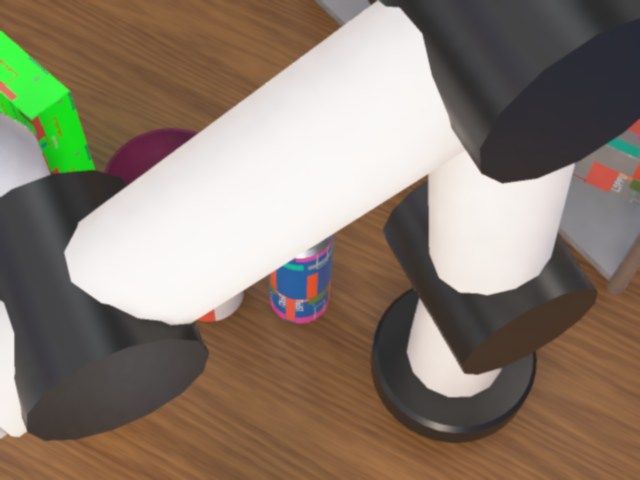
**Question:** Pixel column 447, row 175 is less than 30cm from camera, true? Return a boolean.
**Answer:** false

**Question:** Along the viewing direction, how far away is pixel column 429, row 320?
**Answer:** about 75.5cm

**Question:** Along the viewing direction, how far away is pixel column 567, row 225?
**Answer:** about 94.9cm

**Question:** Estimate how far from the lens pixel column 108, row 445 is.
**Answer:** about 85.2cm

